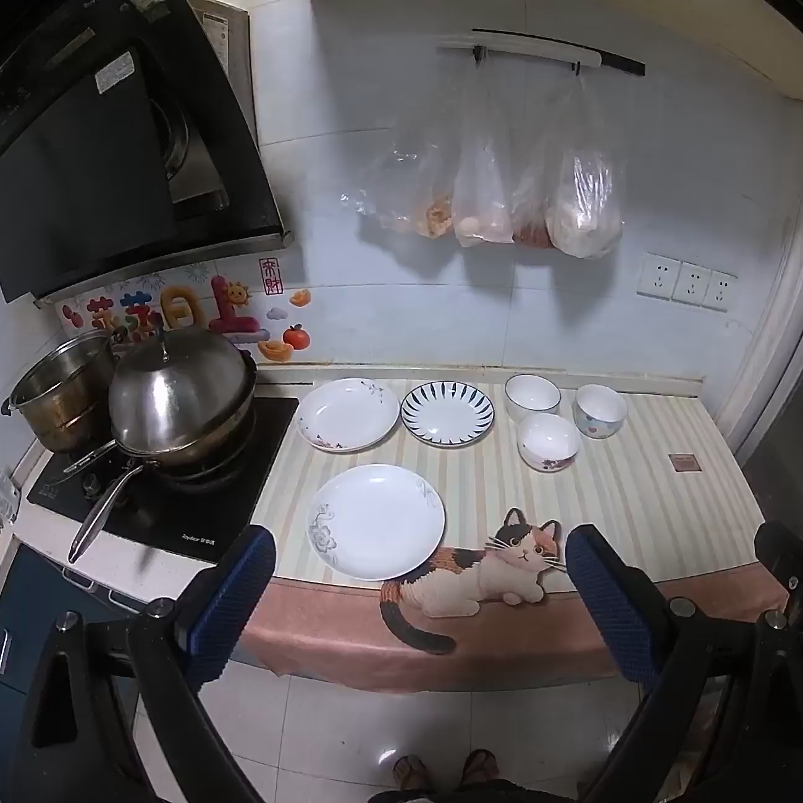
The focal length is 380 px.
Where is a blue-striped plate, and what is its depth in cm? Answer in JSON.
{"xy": [447, 412], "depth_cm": 75.7}
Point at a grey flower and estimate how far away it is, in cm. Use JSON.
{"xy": [376, 521], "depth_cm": 57.4}
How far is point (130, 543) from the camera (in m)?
0.52
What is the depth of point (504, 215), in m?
0.48
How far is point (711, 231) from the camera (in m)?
0.51
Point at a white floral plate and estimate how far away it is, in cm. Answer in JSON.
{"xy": [349, 412], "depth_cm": 77.0}
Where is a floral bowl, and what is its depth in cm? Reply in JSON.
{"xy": [547, 440], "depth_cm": 65.8}
